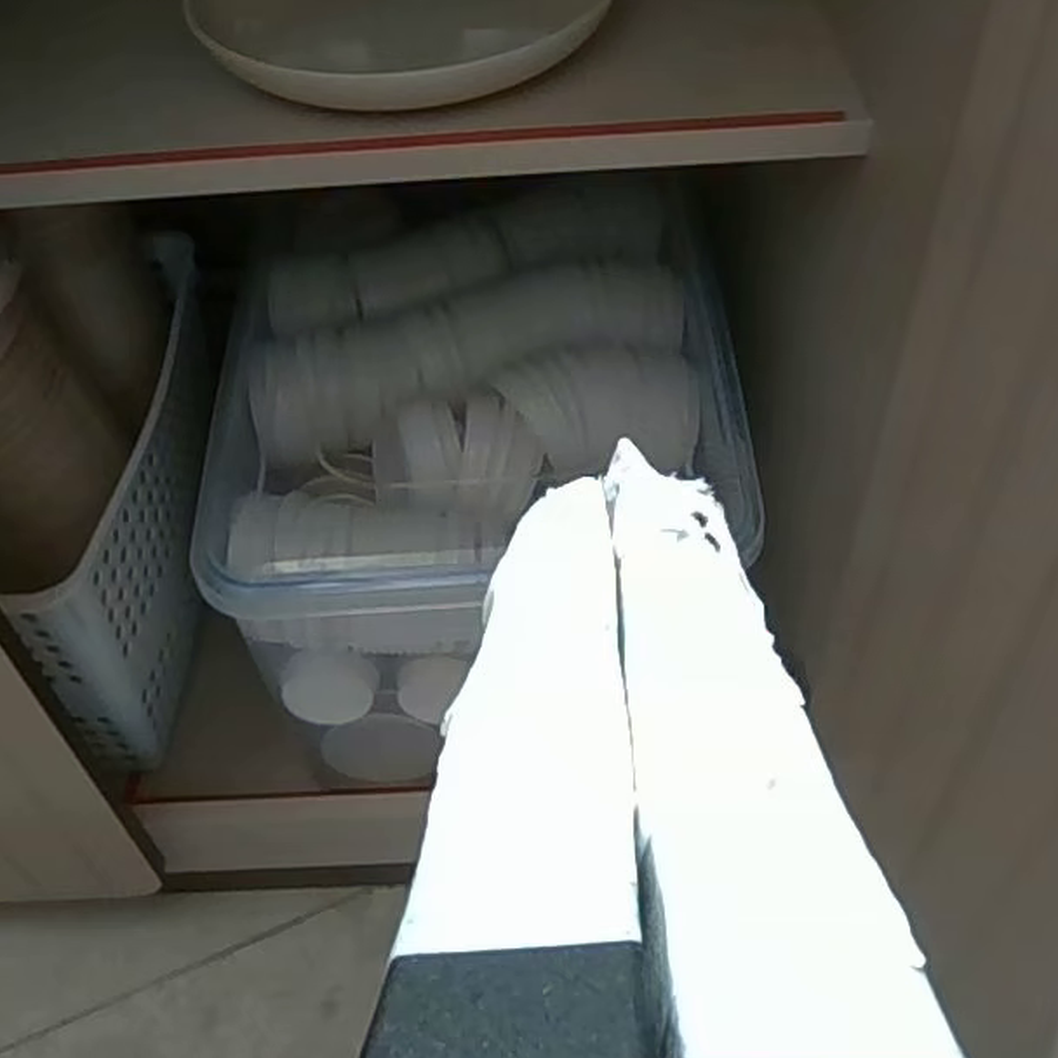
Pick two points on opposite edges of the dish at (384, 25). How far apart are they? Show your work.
Actual span ~ 18.9 cm
Endpoints: (187, 25), (599, 25)
Apparent span = 599 - 187 = 412 px
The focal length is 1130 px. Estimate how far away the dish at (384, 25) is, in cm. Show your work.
Distance from the camera = focal length * actual span / apparent span = 1130 * 18.9 / 412 = 51.8 cm
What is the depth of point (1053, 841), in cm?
36.1
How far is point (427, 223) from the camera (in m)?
0.795
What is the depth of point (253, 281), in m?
0.745
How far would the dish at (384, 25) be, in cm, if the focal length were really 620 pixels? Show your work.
Distance from the camera = focal length * actual span / apparent span = 620 * 18.9 / 412 = 28.4 cm
